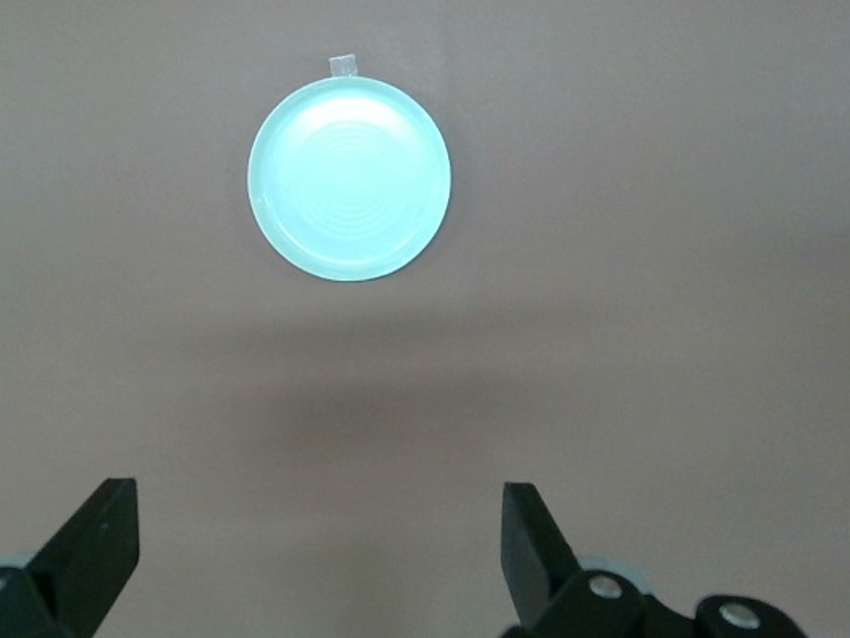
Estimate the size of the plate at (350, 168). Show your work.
Physical size ≈ 18.6 cm
Edges: (247, 178), (450, 178)
Apparent size = 450 − 247 = 203 px
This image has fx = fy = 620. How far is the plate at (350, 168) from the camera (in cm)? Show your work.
Depth = focal length × physical size / apparent size = 620 × 18.6 / 203 = 56.8 cm
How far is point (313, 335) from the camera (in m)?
0.60
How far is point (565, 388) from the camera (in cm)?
59.4
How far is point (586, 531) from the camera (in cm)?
61.1
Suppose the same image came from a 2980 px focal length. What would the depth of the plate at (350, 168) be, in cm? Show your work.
Depth = focal length × physical size / apparent size = 2980 × 18.6 / 203 = 273.0 cm
